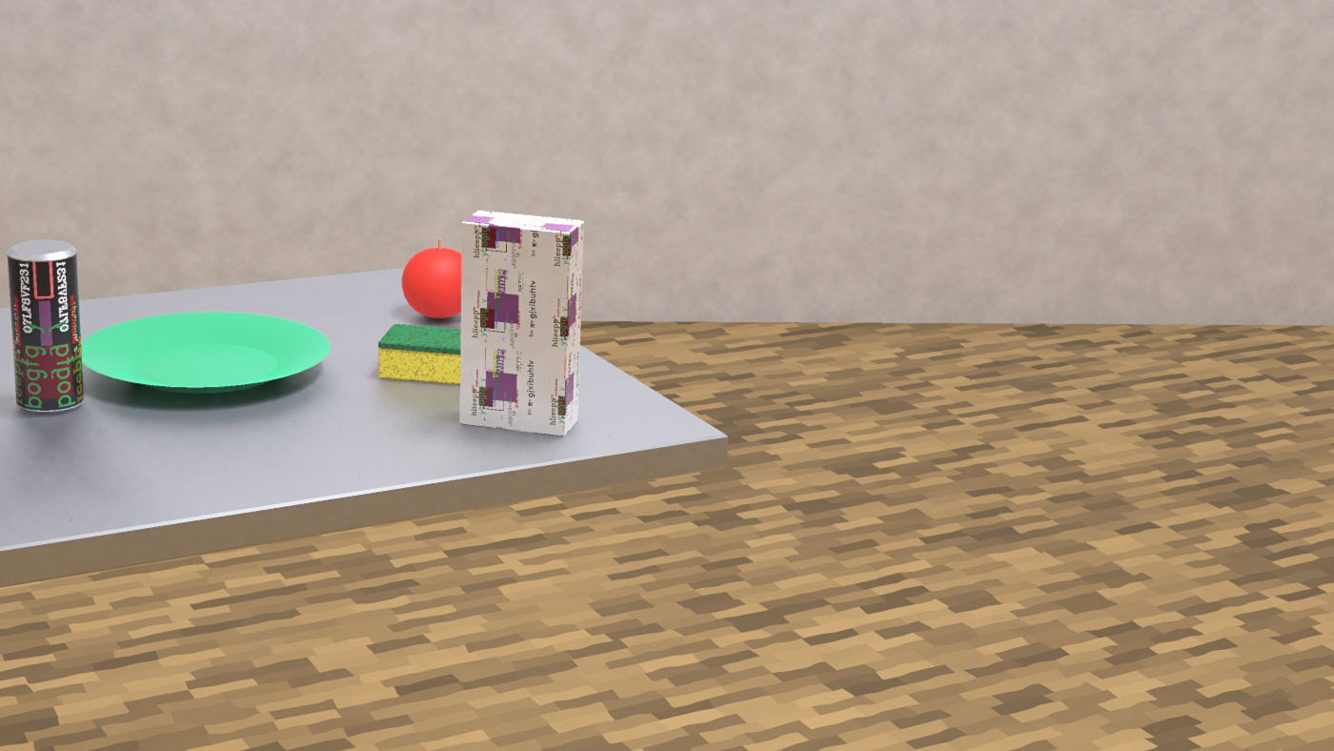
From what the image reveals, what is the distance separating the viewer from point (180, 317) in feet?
6.014

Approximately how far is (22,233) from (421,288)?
8.433ft

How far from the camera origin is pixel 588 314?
4.415 m

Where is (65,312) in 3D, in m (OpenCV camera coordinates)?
(-0.480, -0.051, 1.608)

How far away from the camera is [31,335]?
1.604 m

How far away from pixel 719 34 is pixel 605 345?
698mm

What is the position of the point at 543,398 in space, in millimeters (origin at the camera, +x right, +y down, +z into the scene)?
(-100, 19, 1628)

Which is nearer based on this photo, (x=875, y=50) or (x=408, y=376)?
(x=408, y=376)

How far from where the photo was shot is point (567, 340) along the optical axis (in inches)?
63.33

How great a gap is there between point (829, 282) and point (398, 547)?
1.558 meters

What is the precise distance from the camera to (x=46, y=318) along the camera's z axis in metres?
1.601

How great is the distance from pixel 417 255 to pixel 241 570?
1.322m

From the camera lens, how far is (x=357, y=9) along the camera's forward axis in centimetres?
414.3

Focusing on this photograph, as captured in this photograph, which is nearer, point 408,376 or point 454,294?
point 408,376

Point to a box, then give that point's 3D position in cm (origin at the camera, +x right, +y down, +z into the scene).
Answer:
(520, 322), at (-11.7, -4.2, 161.3)

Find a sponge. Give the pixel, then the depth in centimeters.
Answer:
[420,354], 174.0 centimeters

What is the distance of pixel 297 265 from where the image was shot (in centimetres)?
429.8

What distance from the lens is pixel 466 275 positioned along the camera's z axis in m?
1.611
